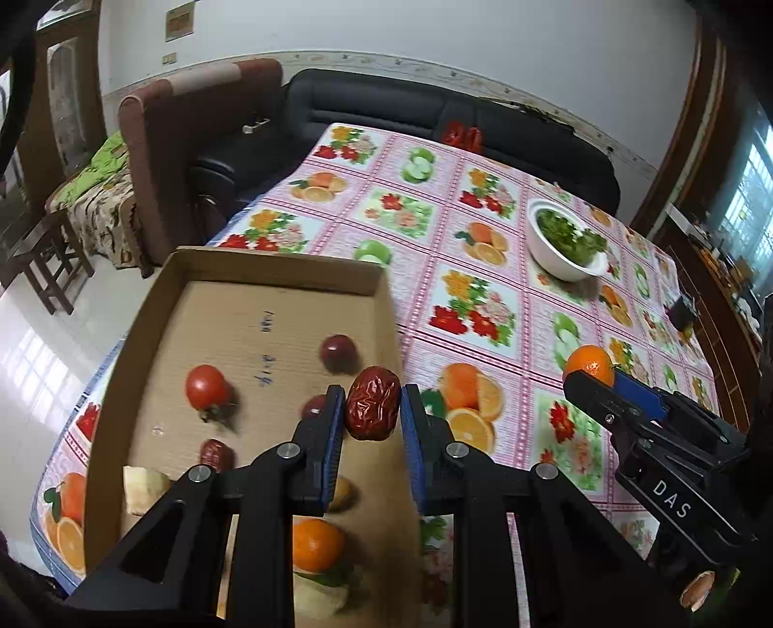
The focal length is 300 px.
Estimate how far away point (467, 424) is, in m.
0.219
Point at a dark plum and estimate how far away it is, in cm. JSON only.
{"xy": [338, 351], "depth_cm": 21.6}
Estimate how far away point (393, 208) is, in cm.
38.7
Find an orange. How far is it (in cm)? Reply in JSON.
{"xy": [588, 366], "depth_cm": 13.4}
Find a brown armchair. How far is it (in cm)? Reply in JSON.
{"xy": [193, 121], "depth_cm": 87.7}
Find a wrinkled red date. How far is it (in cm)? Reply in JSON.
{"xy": [372, 408], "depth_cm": 10.9}
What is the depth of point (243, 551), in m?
0.042
